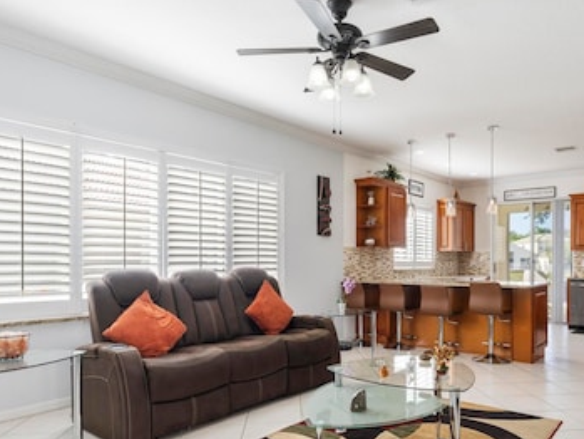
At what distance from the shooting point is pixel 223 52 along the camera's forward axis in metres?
3.89

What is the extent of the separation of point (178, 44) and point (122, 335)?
89.0 inches

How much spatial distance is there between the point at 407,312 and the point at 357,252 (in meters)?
1.18

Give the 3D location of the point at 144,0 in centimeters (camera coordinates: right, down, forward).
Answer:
(-92, -140, 321)

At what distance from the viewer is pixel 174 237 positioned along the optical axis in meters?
4.61

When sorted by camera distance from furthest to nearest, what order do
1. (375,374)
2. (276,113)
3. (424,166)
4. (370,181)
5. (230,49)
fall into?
(424,166) > (370,181) > (276,113) > (230,49) > (375,374)

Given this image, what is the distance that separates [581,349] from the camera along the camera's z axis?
5688 mm

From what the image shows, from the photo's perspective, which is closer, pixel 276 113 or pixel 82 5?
pixel 82 5

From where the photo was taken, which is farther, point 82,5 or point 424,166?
point 424,166

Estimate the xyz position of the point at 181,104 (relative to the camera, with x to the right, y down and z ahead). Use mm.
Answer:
(-1055, -1114, 4778)

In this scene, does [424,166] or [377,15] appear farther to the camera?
[424,166]

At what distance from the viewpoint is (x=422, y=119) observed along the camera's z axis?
537cm

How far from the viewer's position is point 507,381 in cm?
418

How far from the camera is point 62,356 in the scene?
9.30 ft

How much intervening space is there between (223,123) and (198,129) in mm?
344

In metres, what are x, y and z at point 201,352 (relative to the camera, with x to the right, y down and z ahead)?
(-0.65, 1.00, 3.39)

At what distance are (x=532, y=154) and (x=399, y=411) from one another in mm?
5788

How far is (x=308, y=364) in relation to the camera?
159 inches

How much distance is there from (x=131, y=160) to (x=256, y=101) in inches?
56.3

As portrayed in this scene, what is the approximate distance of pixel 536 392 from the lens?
12.4ft

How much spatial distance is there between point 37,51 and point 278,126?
2.51 m

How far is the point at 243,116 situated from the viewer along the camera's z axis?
5241mm

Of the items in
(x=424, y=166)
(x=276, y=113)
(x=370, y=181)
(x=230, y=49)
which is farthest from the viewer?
(x=424, y=166)
